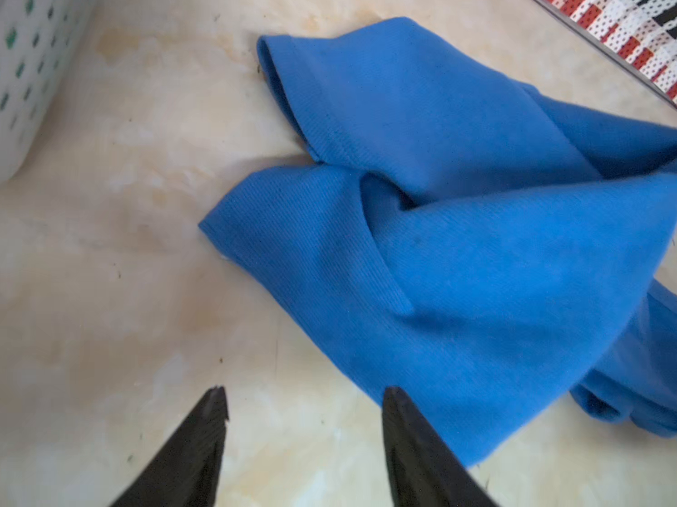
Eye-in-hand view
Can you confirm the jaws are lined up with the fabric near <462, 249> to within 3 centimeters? Nope
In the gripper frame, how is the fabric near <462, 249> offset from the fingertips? Right by 7.0 centimeters, up by 2.3 centimeters, forward by 5.1 centimeters
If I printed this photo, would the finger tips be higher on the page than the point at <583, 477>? Yep
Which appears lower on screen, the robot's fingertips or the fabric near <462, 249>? The robot's fingertips
